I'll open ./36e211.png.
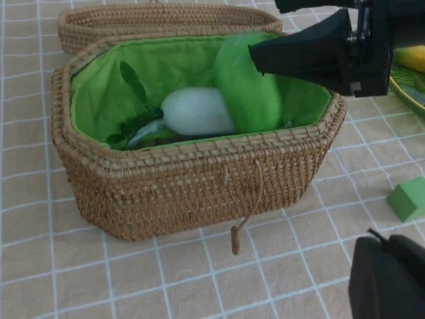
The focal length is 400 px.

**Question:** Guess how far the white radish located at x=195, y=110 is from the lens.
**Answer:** approximately 424 millimetres

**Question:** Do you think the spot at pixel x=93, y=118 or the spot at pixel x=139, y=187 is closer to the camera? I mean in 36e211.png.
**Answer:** the spot at pixel x=139, y=187

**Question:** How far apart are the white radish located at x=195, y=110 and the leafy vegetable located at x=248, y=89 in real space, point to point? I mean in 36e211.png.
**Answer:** approximately 68 millimetres

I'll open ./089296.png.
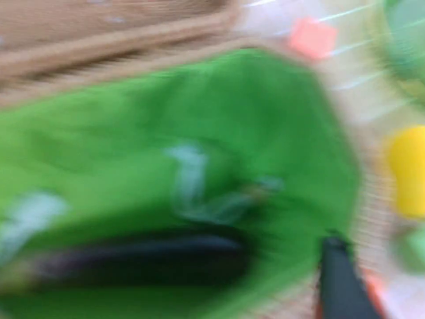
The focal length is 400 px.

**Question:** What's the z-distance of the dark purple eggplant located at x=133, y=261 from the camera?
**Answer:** approximately 258 millimetres

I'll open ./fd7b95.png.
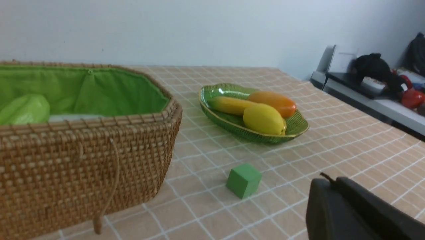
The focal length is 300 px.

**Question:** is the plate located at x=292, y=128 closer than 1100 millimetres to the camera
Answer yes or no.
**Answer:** yes

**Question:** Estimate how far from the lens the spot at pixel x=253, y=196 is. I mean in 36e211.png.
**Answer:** approximately 386 millimetres

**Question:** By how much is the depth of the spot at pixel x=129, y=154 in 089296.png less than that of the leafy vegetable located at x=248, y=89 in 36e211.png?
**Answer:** 98 millimetres

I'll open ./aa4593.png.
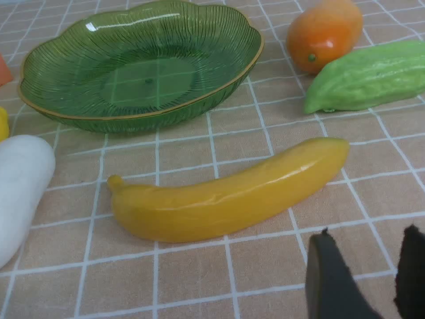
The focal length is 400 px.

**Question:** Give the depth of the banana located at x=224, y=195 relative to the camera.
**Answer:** approximately 256 millimetres

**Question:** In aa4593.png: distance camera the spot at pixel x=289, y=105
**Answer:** approximately 382 millimetres

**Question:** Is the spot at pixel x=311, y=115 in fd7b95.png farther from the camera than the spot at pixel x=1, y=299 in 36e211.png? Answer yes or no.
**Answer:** yes

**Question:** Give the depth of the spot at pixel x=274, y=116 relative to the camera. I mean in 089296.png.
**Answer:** approximately 267 millimetres

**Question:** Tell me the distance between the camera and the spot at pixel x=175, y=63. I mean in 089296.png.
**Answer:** approximately 213 millimetres

